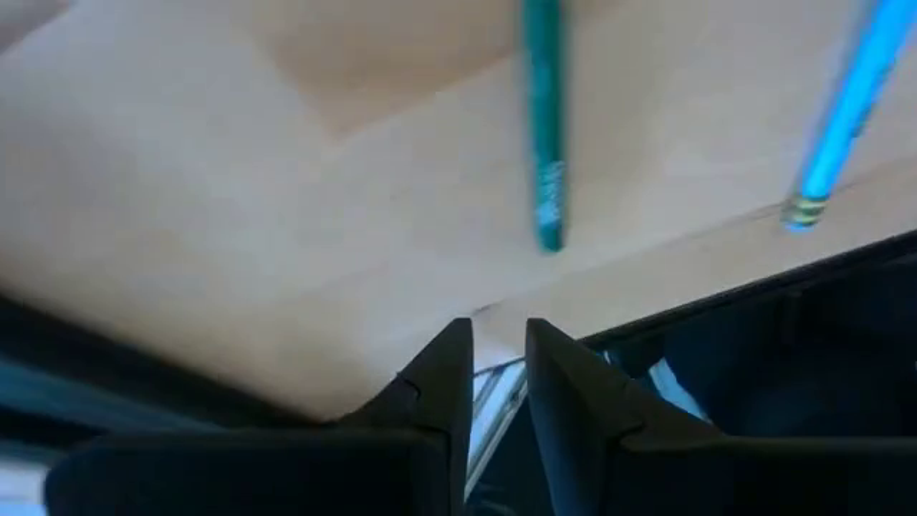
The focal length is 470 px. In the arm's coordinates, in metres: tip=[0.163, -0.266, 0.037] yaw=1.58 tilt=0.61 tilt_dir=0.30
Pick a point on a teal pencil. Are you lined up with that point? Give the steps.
Teal pencil: pixel (545, 129)
Going straight down, the gripper lands at: (468, 217)
Gap right in the picture ≈ 0.018 m
Gap up in the picture ≈ 0.031 m
Picture right, in the arm's axes = (cos(yaw), sin(yaw)) = (cos(1.58), sin(1.58)) = (-0.009, 1.000)
Picture up, in the arm's axes = (-sin(yaw), cos(yaw)) = (-1.000, -0.009)
Move = gap right × picture right + gap up × picture up = 0.018 × (-0.009, 1.000) + 0.031 × (-1.000, -0.009) = (-0.031, 0.018) m
Goal = tip + move = (0.163, -0.266) + (-0.031, 0.018) = (0.132, -0.248) m
Length of the move = √((-0.031)² + 0.018²) = 0.036 m
Lined up (within 0.02 m)? 0.036 ≥ 0.02, so no
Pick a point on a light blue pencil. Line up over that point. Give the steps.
Light blue pencil: pixel (840, 116)
Going straight down, the gripper lands at: (468, 217)
Gap right in the picture ≈ 0.104 m
Gap up in the picture ≈ 0.021 m
Picture right, in the arm's axes = (cos(yaw), sin(yaw)) = (cos(1.58), sin(1.58)) = (-0.009, 1.000)
Picture up, in the arm's axes = (-sin(yaw), cos(yaw)) = (-1.000, -0.009)
Move = gap right × picture right + gap up × picture up = 0.104 × (-0.009, 1.000) + 0.021 × (-1.000, -0.009) = (-0.022, 0.104) m
Goal = tip + move = (0.163, -0.266) + (-0.022, 0.104) = (0.141, -0.162) m
Length of the move = √((-0.022)² + 0.104²) = 0.106 m
Lined up to begin with (within 0.02 m)? 0.106 ≥ 0.02, so no
